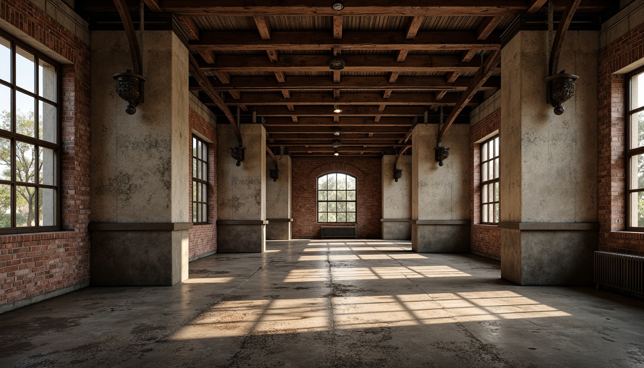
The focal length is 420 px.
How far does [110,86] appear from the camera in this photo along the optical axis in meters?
6.62

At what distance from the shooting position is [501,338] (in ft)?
12.3

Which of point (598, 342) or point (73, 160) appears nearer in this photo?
point (598, 342)

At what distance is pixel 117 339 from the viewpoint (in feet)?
12.1

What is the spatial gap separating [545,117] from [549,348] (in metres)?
4.25

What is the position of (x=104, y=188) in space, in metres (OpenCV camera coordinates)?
(-3.35, 0.07, 6.51)

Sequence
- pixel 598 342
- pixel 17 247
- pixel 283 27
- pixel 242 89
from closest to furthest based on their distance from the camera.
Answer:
pixel 598 342 → pixel 17 247 → pixel 283 27 → pixel 242 89

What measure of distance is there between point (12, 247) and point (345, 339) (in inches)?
157

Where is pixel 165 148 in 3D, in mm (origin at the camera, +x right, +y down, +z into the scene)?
(-2421, -543, 6504)

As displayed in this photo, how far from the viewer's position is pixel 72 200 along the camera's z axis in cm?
609

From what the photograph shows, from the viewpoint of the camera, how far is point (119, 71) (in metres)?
6.65

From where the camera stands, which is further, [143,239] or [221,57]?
[221,57]

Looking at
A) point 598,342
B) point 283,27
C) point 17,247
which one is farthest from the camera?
point 283,27

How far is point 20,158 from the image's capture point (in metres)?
5.33

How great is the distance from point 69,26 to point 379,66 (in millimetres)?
5470

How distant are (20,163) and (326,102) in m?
7.45

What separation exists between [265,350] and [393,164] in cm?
1709

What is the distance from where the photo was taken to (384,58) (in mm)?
8680

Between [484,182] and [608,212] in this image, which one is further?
[484,182]

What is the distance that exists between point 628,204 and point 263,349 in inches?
228

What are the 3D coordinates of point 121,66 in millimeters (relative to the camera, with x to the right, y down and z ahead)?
(-3164, -1856, 6652)

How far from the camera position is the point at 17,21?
495 centimetres

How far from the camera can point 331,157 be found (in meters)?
21.4
